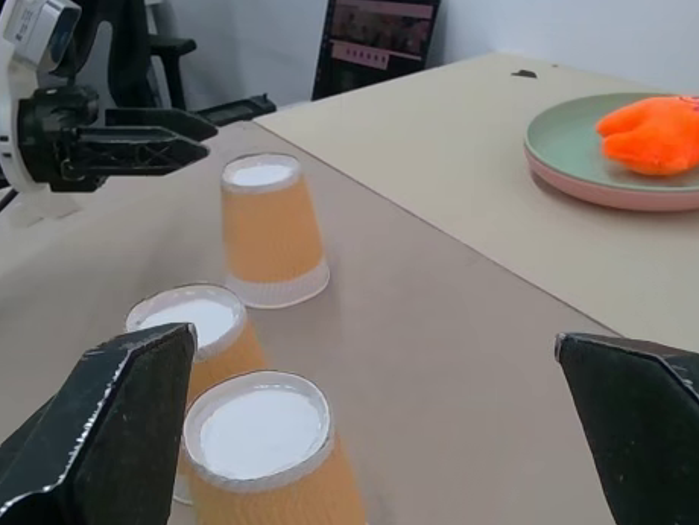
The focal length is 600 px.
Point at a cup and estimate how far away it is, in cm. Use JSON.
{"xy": [271, 477], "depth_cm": 18.7}
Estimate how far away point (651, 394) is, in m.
0.075
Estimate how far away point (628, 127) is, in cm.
49.4
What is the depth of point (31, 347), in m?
0.397
